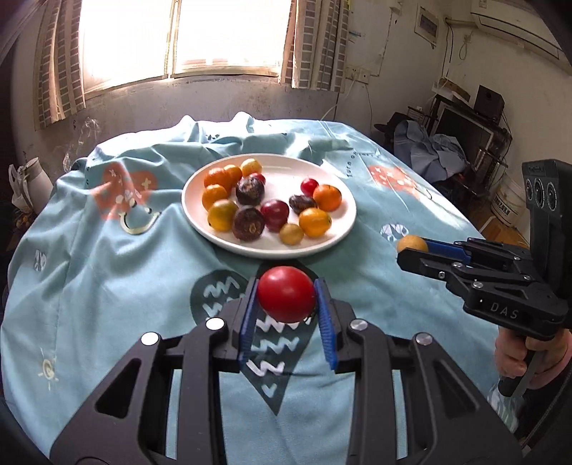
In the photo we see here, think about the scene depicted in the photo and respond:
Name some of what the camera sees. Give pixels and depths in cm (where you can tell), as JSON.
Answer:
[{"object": "round red tomato", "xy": [286, 293], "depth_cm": 10.1}, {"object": "dark red plum", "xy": [274, 214], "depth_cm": 27.4}, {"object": "blue tablecloth", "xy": [106, 279], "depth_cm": 18.8}, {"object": "bright window", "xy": [228, 31]}, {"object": "big white plate", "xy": [335, 240], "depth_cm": 25.0}]

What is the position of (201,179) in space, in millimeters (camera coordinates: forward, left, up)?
(328, 136, 77)

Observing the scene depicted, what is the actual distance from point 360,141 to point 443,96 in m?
1.074

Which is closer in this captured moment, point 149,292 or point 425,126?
point 149,292

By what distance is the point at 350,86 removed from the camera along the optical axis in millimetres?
1056

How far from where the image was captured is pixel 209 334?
2.73 inches

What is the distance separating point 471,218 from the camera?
909 mm

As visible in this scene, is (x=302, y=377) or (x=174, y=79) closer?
(x=302, y=377)

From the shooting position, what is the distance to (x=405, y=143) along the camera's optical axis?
101.2 cm

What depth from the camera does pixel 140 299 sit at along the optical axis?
7.39 inches

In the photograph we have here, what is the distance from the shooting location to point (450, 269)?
0.115 m

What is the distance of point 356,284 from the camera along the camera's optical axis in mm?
247

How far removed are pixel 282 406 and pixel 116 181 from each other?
38.8 centimetres

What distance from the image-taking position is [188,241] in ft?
0.838

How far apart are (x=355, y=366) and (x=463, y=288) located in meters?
0.089

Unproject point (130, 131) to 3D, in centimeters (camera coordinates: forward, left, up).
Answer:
(82.5, 78.6, 48.4)

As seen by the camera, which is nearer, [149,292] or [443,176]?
[149,292]

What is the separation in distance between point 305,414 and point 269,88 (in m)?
1.209
